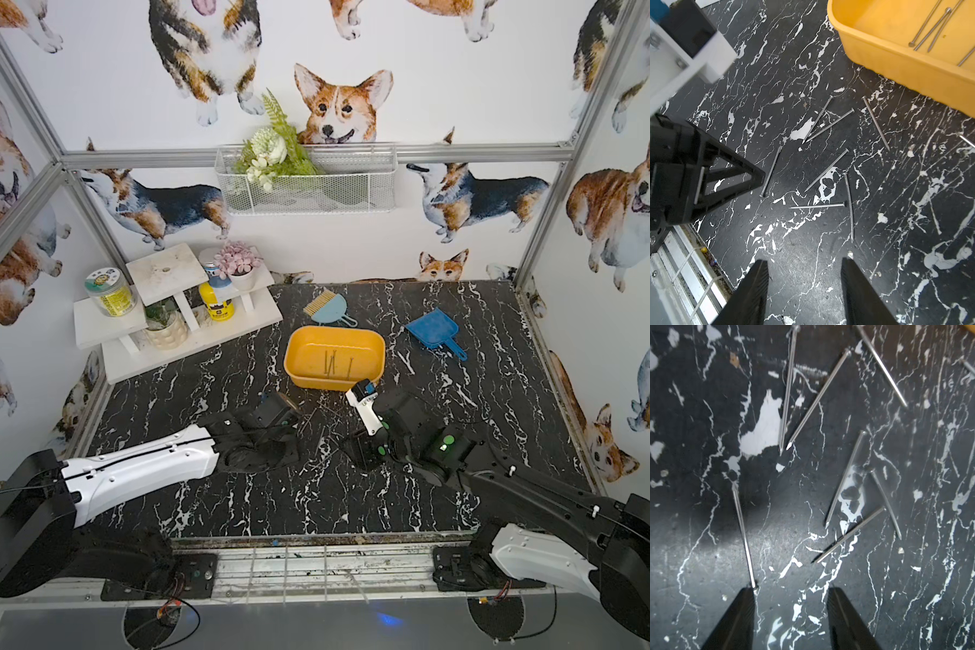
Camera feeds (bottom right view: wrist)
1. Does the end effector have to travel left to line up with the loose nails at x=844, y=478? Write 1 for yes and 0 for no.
0
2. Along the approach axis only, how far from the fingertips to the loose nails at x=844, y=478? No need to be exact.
Around 8 centimeters.
